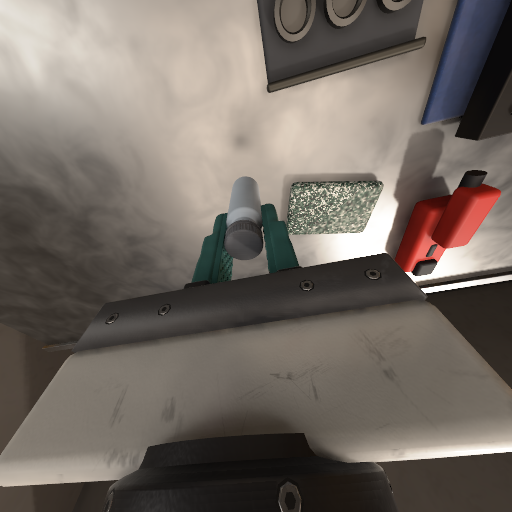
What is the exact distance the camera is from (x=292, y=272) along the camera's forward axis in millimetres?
66

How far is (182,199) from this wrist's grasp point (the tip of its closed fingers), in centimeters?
18.3

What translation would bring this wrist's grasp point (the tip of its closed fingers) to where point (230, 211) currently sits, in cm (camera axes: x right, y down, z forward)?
(-1.0, -0.1, -2.3)

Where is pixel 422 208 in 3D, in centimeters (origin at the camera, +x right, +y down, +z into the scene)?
(26.5, -7.5, 29.2)

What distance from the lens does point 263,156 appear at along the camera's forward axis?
0.828 ft

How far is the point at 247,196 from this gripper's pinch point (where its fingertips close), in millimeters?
20

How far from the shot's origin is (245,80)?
20.3cm

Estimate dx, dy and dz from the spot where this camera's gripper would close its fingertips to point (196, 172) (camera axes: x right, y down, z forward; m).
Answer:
(-0.077, -0.089, 0.112)

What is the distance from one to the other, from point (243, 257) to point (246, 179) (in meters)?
0.082

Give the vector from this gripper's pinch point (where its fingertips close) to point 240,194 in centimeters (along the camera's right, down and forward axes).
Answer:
(-0.4, -1.7, -1.1)

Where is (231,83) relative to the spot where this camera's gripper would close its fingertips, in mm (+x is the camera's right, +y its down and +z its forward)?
(-20, -162, 54)

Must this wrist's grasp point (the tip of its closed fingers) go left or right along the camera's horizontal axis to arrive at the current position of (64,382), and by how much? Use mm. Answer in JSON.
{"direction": "left", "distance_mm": 47}

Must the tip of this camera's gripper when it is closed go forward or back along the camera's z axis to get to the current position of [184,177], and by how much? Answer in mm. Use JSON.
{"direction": "forward", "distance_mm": 116}

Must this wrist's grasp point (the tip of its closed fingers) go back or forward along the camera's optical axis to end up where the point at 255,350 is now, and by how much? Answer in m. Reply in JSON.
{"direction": "back", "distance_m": 0.102}

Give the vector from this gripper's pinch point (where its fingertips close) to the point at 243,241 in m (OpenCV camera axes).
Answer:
(0.000, 0.021, -0.041)

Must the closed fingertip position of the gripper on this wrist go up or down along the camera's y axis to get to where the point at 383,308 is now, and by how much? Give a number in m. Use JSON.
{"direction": "down", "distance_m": 0.044}

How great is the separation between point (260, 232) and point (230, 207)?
3.6 centimetres

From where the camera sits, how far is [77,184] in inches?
10.43

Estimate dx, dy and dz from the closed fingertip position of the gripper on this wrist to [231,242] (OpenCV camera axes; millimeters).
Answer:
(-7, 22, -40)

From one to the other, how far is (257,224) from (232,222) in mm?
17
